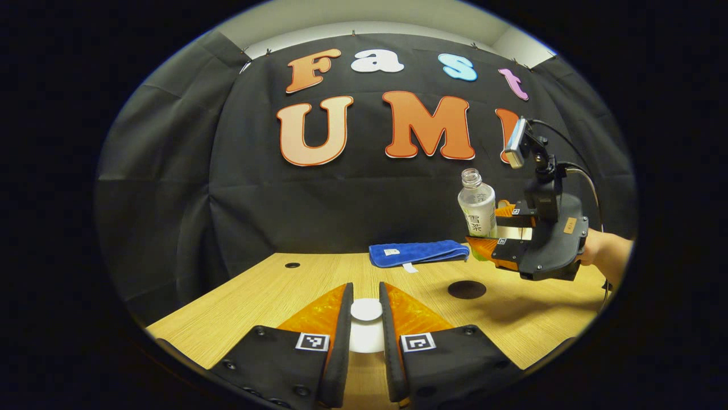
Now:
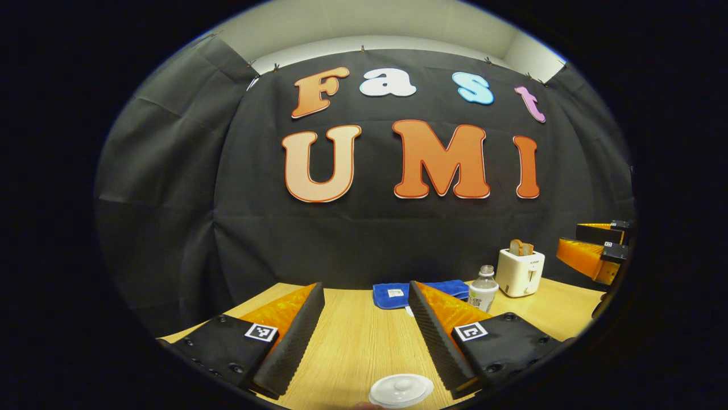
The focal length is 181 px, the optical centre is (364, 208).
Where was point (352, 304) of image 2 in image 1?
[350, 265]
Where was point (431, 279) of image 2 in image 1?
[424, 238]
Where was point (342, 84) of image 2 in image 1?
[334, 63]
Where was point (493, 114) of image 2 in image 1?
[476, 89]
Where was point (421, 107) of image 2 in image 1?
[409, 81]
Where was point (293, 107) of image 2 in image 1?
[287, 84]
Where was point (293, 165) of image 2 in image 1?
[288, 133]
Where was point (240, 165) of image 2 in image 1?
[235, 138]
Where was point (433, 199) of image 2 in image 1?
[421, 158]
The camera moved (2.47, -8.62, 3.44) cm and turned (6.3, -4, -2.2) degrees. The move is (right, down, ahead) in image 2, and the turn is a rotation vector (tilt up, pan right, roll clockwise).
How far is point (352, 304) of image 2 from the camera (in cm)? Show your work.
Match in image 1: (350, 265)
Lens distortion: too large to triangulate
Estimated depth ≈ 52.3 cm
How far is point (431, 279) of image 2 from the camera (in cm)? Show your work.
Match in image 1: (424, 238)
Lens distortion: too large to triangulate
Estimated depth ≈ 59.1 cm
